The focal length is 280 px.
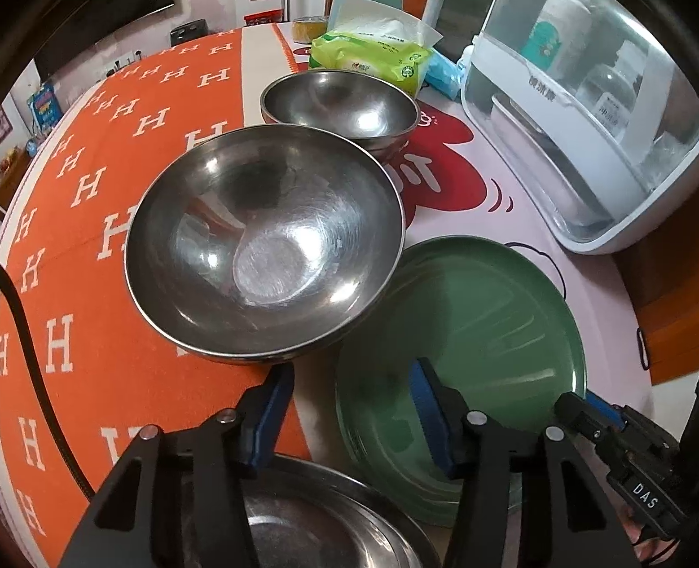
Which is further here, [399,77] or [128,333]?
[399,77]

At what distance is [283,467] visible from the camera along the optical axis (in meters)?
0.086

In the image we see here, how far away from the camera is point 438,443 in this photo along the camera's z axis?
73mm

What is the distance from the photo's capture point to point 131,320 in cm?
13.8

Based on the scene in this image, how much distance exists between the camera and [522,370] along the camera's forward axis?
146mm

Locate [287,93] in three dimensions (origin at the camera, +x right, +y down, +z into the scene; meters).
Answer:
(-0.045, -0.139, 0.163)

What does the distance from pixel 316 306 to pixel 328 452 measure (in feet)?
0.254

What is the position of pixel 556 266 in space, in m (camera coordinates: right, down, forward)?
(0.180, -0.017, 0.193)

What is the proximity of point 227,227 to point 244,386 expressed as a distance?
0.271 feet

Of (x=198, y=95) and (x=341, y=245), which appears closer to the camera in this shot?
(x=341, y=245)

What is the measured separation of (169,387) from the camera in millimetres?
126

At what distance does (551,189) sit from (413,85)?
17.7 cm

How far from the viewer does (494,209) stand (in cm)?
20.7

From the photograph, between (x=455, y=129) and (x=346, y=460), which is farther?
(x=455, y=129)

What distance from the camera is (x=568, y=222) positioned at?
183 millimetres

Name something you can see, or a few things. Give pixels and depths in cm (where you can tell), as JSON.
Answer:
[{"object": "smaller steel bowl", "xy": [339, 107], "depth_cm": 18.2}, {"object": "green tissue pack", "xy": [372, 53]}, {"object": "shallow steel dish", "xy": [305, 524], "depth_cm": 9.5}, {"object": "green plate", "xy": [476, 323], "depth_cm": 15.5}, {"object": "orange patterned cloth", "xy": [81, 214]}, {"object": "large steel bowl", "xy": [265, 241], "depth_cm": 13.3}]

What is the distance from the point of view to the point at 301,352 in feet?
0.277

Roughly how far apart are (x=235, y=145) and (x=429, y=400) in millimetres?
143
